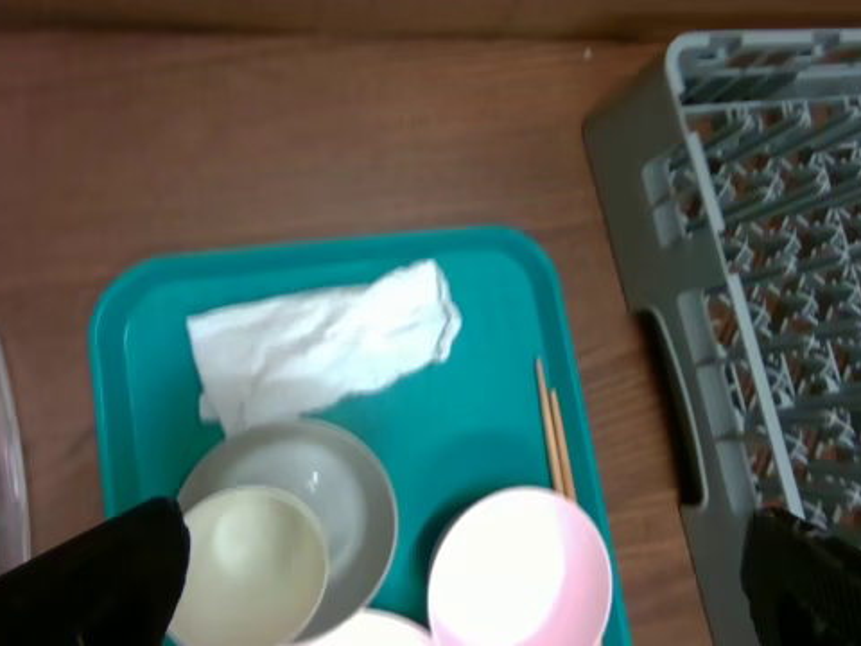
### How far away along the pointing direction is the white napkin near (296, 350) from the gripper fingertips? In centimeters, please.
25.0 cm ahead.

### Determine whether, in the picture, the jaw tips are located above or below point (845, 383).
In the picture, the jaw tips are below point (845, 383).

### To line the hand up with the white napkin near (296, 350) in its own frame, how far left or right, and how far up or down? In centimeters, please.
You'd move 10.8 cm to the left and 10.4 cm down.

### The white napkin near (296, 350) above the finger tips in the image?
Yes.

